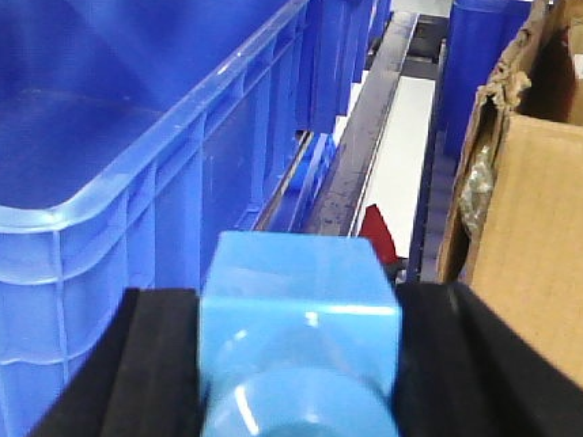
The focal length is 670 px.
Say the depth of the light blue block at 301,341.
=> about 9.9 cm
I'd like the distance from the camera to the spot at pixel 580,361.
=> about 34.6 cm
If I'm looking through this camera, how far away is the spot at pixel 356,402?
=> about 9.3 cm
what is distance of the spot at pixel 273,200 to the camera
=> about 64.7 cm
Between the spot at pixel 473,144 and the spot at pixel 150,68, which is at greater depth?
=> the spot at pixel 150,68
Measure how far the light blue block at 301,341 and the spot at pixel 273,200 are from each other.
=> about 54.9 cm
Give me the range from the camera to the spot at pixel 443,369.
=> about 9.6 cm
